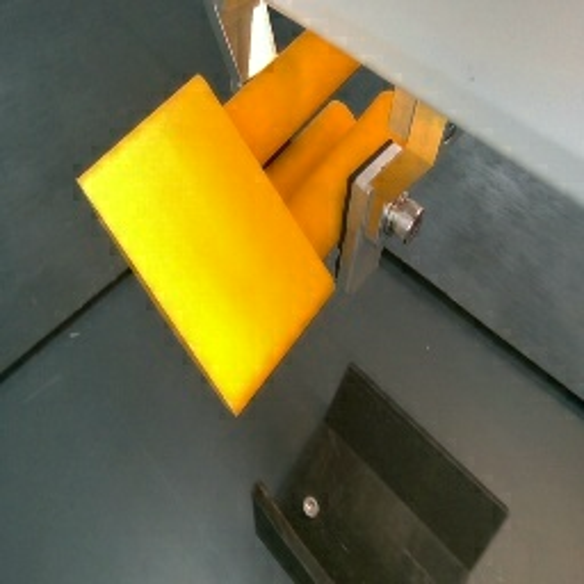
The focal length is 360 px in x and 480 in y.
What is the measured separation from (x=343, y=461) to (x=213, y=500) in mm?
95

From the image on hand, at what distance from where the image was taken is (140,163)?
0.09 m

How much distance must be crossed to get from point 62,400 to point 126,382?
49 millimetres

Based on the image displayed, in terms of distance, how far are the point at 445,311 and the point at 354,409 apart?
5.30 inches

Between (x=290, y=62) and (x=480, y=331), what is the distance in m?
0.28

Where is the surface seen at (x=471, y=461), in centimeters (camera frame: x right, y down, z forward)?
(14.1, 9.5, 26.9)

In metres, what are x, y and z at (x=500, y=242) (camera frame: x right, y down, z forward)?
(0.190, -0.034, 0.312)

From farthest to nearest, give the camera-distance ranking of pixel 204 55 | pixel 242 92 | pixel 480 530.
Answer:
1. pixel 204 55
2. pixel 480 530
3. pixel 242 92

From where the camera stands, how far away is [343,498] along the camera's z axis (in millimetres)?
247

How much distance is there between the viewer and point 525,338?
30.3 centimetres

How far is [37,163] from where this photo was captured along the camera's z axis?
29.0 cm

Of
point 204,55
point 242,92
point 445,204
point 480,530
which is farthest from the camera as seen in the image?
point 204,55

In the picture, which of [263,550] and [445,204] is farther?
[445,204]

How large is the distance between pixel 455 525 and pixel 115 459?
0.24 m

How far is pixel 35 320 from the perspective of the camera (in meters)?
0.29

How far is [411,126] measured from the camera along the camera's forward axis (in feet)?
0.34

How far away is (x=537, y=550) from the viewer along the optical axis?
242 millimetres

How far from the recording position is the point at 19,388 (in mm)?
282

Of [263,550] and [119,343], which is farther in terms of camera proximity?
[119,343]

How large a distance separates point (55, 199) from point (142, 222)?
0.857 feet

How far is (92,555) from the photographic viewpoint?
23.1cm

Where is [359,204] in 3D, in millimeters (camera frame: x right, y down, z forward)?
(23, -21, 109)

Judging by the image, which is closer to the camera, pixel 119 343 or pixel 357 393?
pixel 357 393
